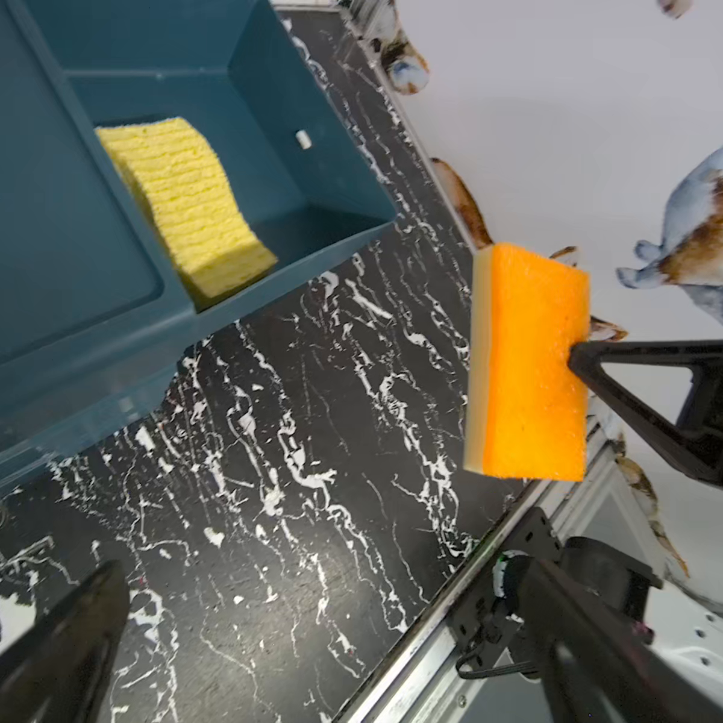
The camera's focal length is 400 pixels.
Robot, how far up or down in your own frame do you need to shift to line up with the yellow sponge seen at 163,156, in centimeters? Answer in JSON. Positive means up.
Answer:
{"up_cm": 7.7}
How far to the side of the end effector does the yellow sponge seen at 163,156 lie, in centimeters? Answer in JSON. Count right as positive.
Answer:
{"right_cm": -9.9}
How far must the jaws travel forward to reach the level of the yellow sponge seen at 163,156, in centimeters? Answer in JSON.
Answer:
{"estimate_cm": 20.2}
